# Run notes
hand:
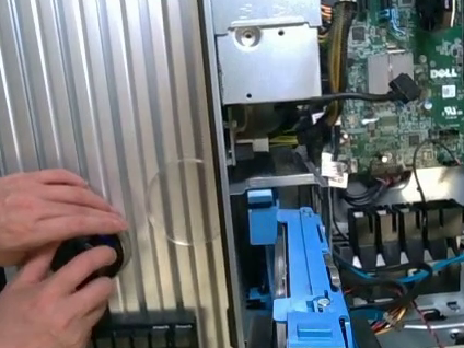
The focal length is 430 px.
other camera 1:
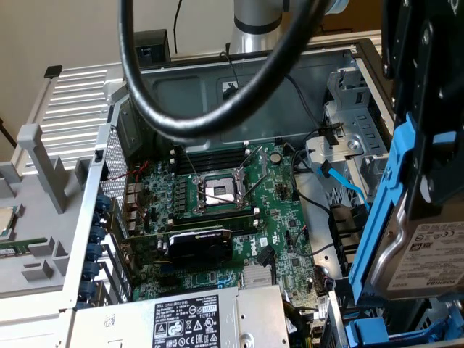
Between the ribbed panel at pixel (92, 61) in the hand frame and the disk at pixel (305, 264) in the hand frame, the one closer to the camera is the disk.
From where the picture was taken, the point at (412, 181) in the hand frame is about 43.5 centimetres away.
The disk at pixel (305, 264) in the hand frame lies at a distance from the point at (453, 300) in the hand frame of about 27.3 centimetres.
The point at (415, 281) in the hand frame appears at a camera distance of 33.7 centimetres.
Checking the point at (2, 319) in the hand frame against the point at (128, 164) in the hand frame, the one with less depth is the point at (2, 319) in the hand frame.
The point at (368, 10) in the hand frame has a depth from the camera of 38.8 centimetres.
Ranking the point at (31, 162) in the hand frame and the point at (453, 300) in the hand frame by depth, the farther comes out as the point at (31, 162) in the hand frame.
